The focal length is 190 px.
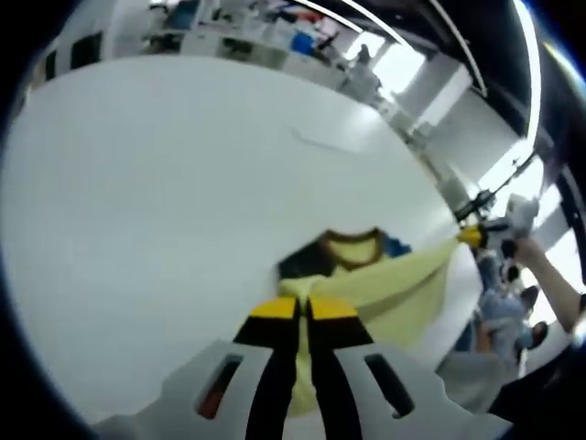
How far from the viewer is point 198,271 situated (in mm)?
186

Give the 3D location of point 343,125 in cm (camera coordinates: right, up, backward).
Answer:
(14.9, 31.3, -61.4)

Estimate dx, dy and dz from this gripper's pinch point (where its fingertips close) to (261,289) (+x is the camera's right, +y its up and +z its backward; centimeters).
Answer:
(-4.2, -3.3, -8.3)

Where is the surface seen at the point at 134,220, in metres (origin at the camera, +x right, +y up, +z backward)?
(-0.203, -0.006, -0.173)

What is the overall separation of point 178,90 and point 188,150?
0.865ft

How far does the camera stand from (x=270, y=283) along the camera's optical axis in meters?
0.22

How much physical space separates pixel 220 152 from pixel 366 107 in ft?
3.42

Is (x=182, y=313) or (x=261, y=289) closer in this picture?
(x=182, y=313)

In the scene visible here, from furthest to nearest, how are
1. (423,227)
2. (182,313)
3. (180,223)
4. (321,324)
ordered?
(423,227) → (180,223) → (182,313) → (321,324)

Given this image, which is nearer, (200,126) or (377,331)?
(377,331)

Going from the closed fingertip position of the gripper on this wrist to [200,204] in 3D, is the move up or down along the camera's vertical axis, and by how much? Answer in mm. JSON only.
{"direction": "up", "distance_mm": 64}

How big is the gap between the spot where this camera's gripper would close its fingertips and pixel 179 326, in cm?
13.5

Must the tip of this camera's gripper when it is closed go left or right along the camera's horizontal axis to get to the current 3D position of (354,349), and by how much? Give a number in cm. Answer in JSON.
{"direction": "right", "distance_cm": 2.3}

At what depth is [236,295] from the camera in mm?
192

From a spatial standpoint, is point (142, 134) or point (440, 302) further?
point (440, 302)

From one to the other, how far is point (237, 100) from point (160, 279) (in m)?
0.45

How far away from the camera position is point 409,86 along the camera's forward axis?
337.3 cm

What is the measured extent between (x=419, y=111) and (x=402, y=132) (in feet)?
2.70

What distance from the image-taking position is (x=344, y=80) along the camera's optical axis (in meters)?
2.01

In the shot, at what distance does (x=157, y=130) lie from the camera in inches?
10.19

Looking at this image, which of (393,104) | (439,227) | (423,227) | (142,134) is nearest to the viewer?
(142,134)

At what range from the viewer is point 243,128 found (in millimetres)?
359

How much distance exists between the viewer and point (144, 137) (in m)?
0.24

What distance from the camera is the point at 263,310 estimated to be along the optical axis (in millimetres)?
95

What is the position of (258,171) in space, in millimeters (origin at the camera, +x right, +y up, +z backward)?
(-69, 72, -310)

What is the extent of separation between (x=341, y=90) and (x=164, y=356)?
9.059 feet

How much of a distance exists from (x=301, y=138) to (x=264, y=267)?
31.9 centimetres
